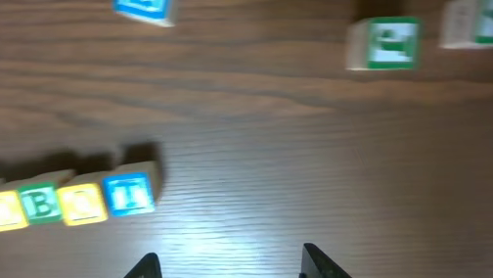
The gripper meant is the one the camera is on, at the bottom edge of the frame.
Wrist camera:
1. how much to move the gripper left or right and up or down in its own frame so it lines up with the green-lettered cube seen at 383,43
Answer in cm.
right: 9.8 cm, up: 5.5 cm
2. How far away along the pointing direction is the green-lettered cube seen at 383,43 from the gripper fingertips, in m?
0.133 m
